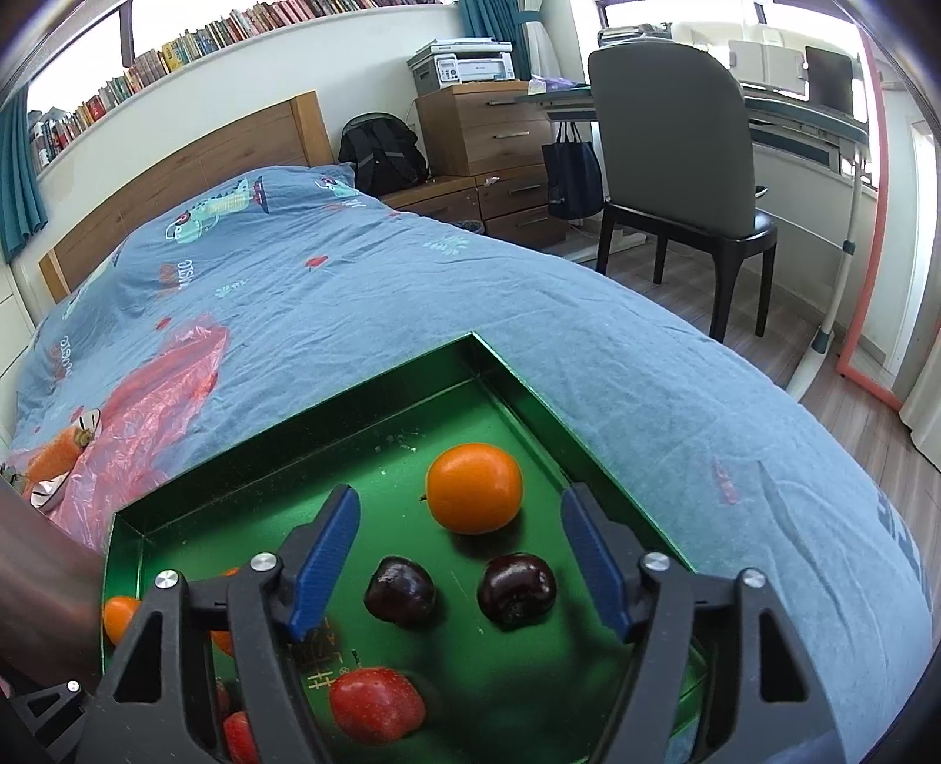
Planning a pinch grasp on the smooth orange fruit seen at [475, 481]: how wide is it?
1.6 in
What distance separates the green tray seen at [530, 693] from the smooth orange fruit seen at [475, 481]?
3.6 in
How far from the camera would you say the green tray is?
3.9 in
When you look at this picture and think about how far things are from the camera, which would you say is nearer, the wooden headboard or the smooth orange fruit seen at [475, 481]?
The smooth orange fruit
